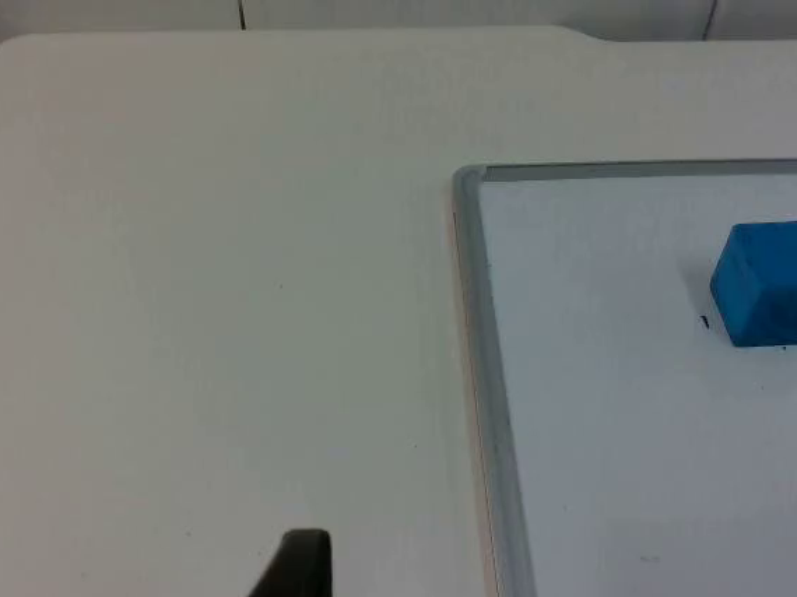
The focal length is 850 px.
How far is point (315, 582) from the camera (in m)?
0.100
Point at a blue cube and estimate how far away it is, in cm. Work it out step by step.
Position in the image: (758, 284)
Endpoints: (748, 223), (748, 347)
Span in pixels = 347 - 223 = 124 px
True span ≈ 6.9 cm
Depth = focal length * true span / span in pixels = 850 * 6.9 / 124 = 47.3 cm
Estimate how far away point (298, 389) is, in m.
0.478
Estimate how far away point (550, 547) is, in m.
0.412
